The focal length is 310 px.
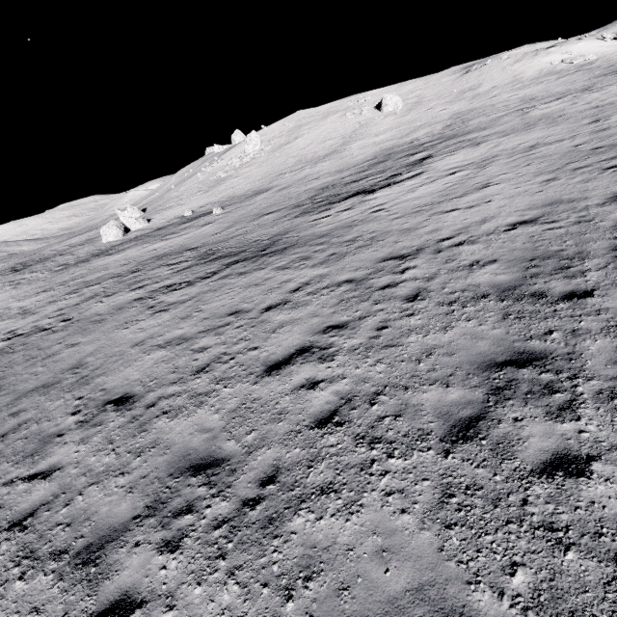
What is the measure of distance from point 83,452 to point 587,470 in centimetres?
882

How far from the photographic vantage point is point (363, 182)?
2292 centimetres

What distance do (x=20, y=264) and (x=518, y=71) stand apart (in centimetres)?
7354

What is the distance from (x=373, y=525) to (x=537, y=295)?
5.84 m

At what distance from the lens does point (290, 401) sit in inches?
242

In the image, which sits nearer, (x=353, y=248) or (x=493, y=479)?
(x=493, y=479)

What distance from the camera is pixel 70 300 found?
19500 mm

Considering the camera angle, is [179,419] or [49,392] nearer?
[179,419]

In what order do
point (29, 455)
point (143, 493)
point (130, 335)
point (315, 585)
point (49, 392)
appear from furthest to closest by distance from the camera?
point (130, 335) > point (49, 392) > point (29, 455) > point (143, 493) > point (315, 585)

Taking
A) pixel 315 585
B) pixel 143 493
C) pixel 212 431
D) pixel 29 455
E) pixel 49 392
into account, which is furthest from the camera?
pixel 49 392

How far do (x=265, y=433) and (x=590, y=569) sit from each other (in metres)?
4.40

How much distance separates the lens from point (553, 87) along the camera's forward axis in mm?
32094

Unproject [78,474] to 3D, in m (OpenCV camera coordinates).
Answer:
(-4.59, 3.32, 6.16)

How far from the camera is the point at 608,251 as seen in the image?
23.8ft

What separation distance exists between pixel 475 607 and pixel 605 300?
5.92 meters

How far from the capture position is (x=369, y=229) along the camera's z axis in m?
13.7

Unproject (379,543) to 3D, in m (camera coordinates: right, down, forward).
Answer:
(0.84, 2.77, 3.65)

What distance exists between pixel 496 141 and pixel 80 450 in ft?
89.9

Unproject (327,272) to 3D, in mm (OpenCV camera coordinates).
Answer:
(678, -1304, 11125)

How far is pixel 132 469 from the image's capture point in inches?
230

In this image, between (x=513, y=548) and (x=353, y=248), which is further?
(x=353, y=248)

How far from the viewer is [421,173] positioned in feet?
65.4

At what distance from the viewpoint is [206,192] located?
47156 mm
